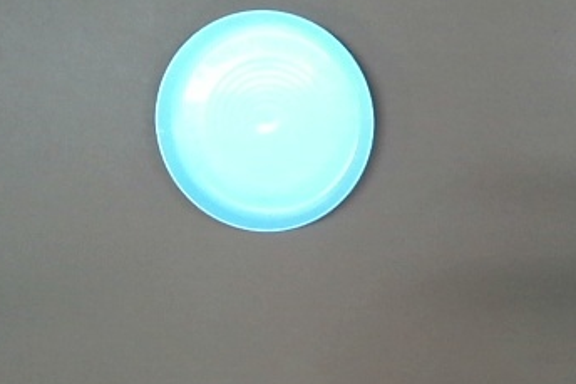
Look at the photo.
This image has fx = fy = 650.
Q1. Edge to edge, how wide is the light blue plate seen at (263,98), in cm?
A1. My estimate is 18.6 cm.

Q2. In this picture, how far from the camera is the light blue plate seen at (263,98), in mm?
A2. The camera is 558 mm from the light blue plate seen at (263,98).

